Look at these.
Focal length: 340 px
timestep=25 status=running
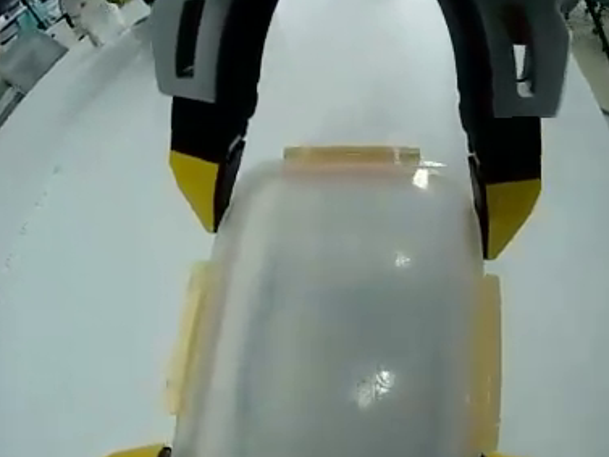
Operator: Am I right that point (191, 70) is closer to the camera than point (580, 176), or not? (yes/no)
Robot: yes
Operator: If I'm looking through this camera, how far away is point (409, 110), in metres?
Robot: roughly 0.266 meters
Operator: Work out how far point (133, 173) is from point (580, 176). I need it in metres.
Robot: roughly 0.389 meters
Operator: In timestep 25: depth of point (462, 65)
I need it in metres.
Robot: roughly 0.082 meters
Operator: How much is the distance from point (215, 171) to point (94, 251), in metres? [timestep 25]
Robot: roughly 0.208 meters
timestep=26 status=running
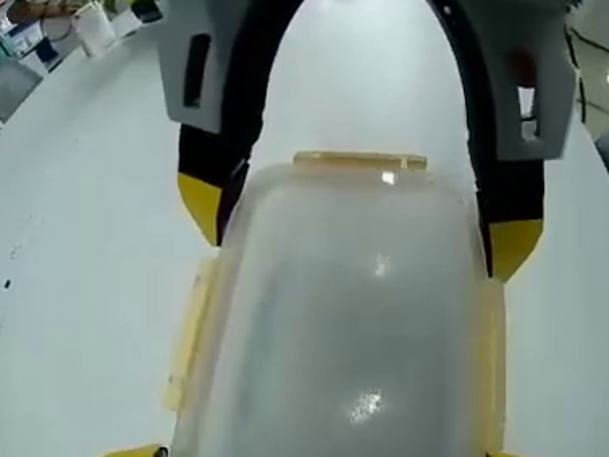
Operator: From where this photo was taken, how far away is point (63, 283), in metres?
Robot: roughly 0.247 meters
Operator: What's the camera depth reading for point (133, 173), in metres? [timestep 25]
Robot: roughly 0.296 meters
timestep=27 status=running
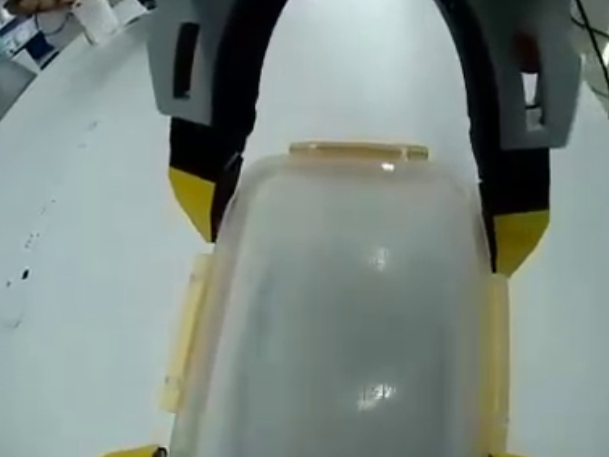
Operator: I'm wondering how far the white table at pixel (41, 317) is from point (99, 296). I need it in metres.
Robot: roughly 0.079 meters
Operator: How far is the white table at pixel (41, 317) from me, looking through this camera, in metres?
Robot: roughly 0.229 meters
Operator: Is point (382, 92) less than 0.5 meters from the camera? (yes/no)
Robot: yes
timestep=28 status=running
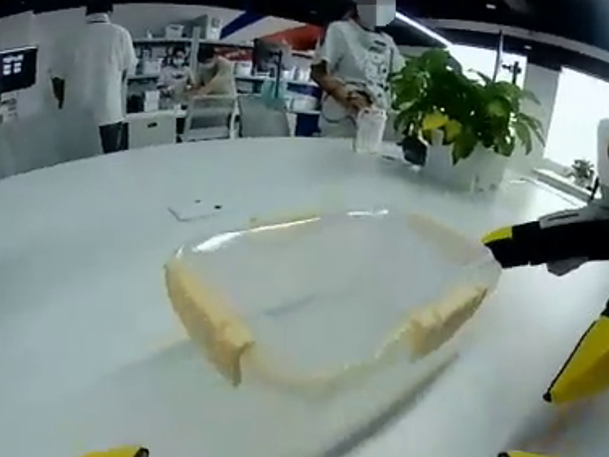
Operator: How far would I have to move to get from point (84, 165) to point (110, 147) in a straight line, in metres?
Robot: roughly 1.730 meters
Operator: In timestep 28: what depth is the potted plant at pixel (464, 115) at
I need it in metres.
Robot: roughly 0.654 meters
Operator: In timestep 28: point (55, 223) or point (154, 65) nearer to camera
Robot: point (55, 223)
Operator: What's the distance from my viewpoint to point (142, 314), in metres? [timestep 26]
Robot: roughly 0.213 meters
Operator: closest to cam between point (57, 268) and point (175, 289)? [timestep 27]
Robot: point (175, 289)
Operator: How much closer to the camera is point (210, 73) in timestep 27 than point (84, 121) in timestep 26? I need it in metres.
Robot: 0.337 meters
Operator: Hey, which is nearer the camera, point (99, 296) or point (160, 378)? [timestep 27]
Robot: point (160, 378)
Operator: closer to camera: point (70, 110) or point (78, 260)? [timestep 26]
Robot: point (78, 260)
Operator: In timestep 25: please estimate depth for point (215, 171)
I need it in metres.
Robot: roughly 0.116 meters
